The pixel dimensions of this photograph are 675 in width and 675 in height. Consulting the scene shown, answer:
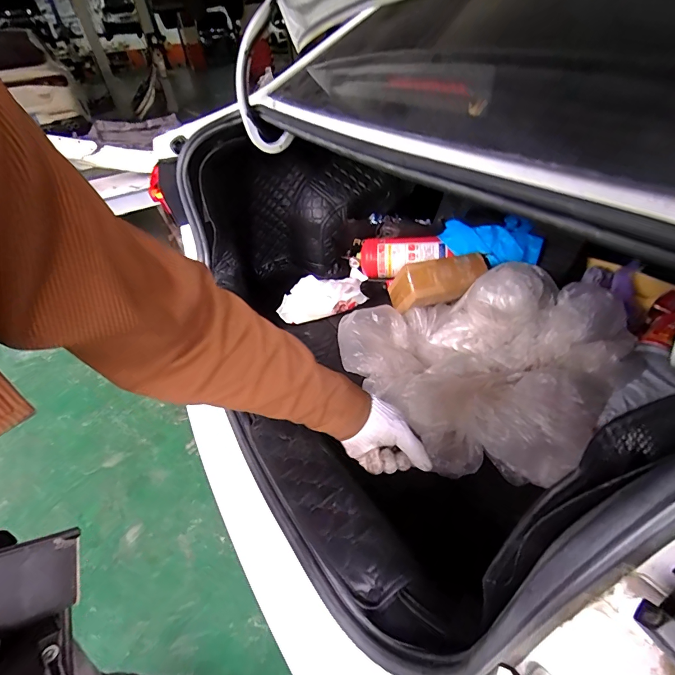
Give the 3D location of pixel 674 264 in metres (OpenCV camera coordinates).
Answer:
(0.248, -0.054, 0.285)

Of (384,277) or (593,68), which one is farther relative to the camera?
(384,277)

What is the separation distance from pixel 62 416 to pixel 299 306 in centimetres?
119.4

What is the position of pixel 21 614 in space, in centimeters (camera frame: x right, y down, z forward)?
(-20.7, 18.1, 25.3)

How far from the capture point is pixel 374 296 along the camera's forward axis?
1.17 meters

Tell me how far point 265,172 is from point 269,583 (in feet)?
3.56

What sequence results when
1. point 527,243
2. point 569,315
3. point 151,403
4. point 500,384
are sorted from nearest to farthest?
point 500,384
point 569,315
point 527,243
point 151,403

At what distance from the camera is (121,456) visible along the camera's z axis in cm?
138.6

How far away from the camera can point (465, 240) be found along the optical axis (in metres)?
1.13

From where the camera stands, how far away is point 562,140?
1.383ft

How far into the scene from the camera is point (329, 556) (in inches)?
21.00

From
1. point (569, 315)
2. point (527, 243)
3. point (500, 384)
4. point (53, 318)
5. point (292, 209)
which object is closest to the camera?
point (53, 318)

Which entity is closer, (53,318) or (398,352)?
(53,318)

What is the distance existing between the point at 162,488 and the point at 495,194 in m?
1.37

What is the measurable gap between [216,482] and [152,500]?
0.75 meters

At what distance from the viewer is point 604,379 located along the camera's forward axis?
2.200ft

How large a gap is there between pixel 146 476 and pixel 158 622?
0.47 meters

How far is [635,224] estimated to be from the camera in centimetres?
29.2

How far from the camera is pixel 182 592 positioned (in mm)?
1014

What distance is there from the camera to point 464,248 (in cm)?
111.5

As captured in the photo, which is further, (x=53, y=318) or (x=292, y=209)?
(x=292, y=209)

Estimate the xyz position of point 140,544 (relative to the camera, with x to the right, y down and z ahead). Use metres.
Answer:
(-0.593, 0.624, 1.168)

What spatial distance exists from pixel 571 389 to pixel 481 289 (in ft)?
1.03
